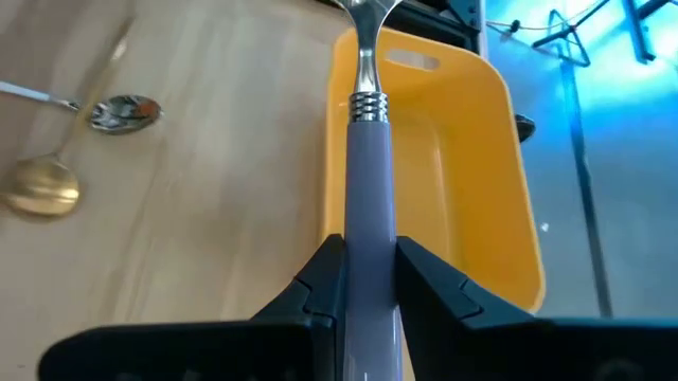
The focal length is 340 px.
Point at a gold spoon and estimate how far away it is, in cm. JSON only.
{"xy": [40, 189], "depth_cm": 21.5}
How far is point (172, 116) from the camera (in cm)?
25.9
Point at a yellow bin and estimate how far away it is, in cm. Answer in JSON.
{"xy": [462, 202], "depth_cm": 28.8}
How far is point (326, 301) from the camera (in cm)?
6.4
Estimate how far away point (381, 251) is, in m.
0.09
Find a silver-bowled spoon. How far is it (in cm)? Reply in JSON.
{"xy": [125, 112], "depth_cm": 23.9}
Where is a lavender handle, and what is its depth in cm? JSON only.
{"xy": [373, 316], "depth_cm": 8.9}
